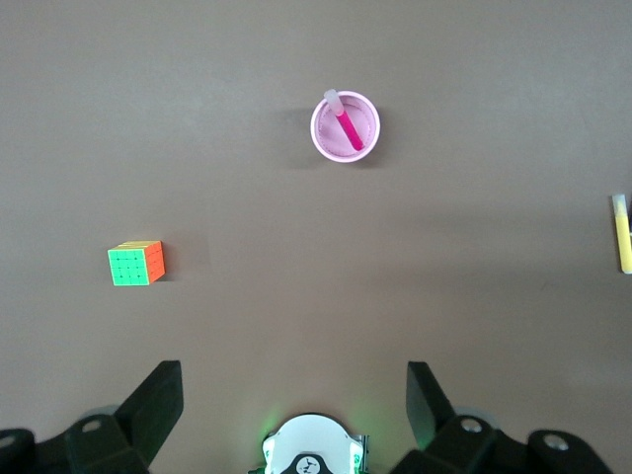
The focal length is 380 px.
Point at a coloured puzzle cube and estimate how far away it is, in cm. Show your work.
Location: (136, 262)
Endpoints: (134, 241), (138, 285)
Size in the image = √((138 - 134)² + (285 - 241)²) = 44 px
True size ≈ 7.4 cm
Depth = focal length × true size / size in the image = 380 × 7.4 / 44 = 63.9 cm
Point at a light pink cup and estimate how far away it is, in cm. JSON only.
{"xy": [330, 138], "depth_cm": 58.8}
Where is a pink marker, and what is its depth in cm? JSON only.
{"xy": [332, 98], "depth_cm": 47.6}
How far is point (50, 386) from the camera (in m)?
0.727
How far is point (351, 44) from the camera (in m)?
0.562
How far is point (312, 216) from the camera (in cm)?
62.4
